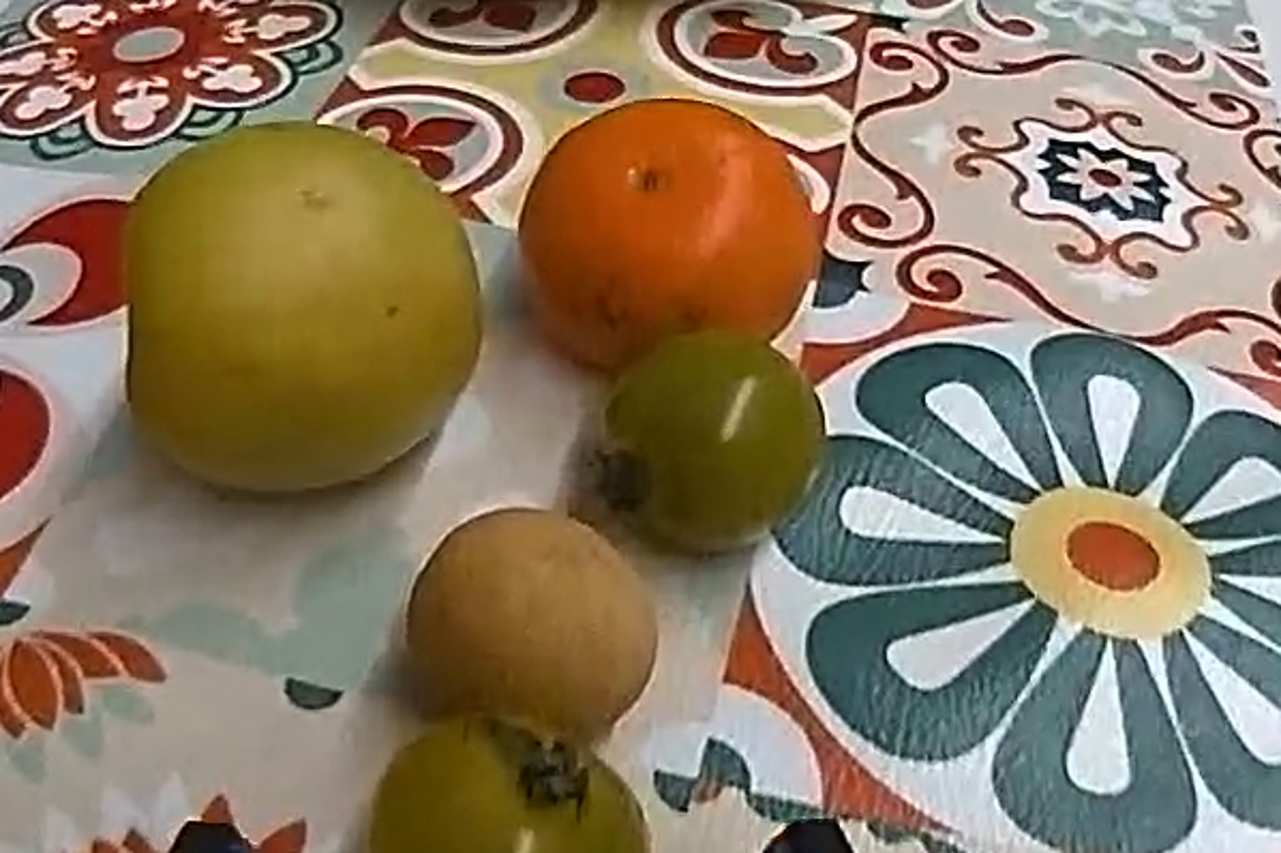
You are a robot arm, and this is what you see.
Query: If I poke the large yellow-green fruit at pixel (303, 311) on its left side, will it slide toward the centre of the photo?
A: no B: yes
Result: B: yes
Query: If I put my fingers on the right side of the small green fruit at pixel (513, 847), from the camera's view, are they between the small green fruit at pixel (513, 847) and the large yellow-green fruit at pixel (303, 311)?
A: no B: yes
Result: A: no
